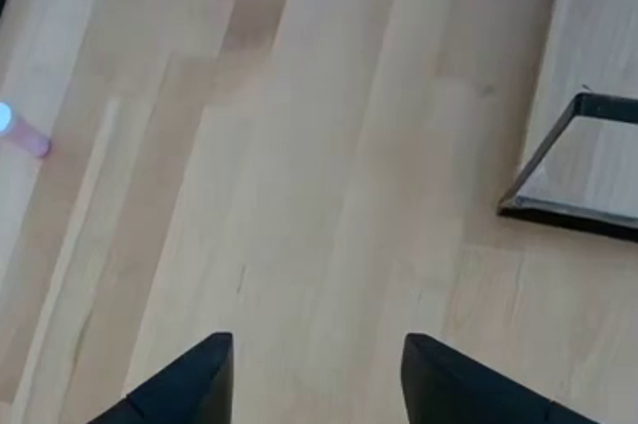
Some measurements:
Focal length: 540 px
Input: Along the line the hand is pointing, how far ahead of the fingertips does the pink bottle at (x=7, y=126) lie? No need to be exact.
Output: 14 inches.
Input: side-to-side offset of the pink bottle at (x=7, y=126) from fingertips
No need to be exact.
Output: 9 inches left.
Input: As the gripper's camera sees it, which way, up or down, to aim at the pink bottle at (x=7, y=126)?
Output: Up.
